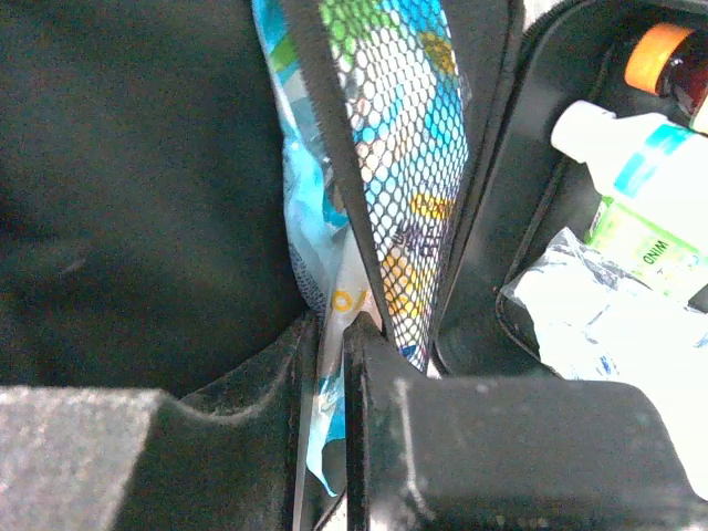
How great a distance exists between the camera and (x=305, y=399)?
4.82 inches

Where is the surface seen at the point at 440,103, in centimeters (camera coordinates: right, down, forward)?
(2.4, -4.7, 12.2)

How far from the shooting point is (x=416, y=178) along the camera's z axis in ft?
0.409

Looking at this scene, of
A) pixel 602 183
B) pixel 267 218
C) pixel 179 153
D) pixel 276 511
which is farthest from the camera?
pixel 602 183

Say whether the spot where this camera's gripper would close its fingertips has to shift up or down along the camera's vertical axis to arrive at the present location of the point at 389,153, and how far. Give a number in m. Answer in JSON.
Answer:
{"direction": "up", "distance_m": 0.047}

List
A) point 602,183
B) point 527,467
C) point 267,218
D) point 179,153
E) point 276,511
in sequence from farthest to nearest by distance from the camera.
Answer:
point 602,183 > point 267,218 > point 179,153 > point 276,511 > point 527,467

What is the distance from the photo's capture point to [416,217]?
0.129 meters

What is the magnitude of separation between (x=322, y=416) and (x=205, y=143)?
0.090m

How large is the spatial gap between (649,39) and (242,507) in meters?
0.278

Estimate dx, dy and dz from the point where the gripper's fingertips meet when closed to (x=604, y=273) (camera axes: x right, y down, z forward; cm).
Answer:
(16.0, -1.4, 11.3)

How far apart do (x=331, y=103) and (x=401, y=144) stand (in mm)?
24

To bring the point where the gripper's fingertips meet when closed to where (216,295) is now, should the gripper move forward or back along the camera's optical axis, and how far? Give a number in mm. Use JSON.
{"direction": "back", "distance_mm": 23}

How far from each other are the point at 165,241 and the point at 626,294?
25.5cm

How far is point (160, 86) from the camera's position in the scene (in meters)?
0.096

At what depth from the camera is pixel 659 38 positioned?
21.9cm

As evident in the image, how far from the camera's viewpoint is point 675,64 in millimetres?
217

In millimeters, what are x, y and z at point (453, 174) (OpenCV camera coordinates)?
(31, -30, 136)

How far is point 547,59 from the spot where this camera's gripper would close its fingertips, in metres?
0.171

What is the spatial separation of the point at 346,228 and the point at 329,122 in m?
0.032

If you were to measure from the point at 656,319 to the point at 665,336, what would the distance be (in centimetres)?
1.1

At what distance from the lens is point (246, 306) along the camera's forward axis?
0.134 metres

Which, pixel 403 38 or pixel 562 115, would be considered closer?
pixel 403 38

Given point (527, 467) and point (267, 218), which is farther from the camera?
point (267, 218)

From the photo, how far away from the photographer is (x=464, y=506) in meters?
0.028

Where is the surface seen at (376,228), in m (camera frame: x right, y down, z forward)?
(0.006, -0.011, 0.120)

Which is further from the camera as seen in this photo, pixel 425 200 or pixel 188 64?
pixel 425 200

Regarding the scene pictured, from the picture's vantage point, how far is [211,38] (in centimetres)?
9.2
